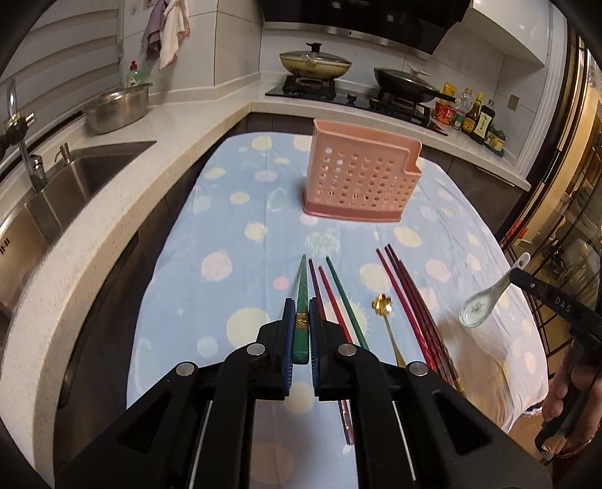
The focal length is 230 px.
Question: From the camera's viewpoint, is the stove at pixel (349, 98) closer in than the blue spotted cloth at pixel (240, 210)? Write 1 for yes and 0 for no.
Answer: 0

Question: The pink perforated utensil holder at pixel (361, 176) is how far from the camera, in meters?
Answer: 0.326 metres

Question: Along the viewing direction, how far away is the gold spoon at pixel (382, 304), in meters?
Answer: 0.276 metres

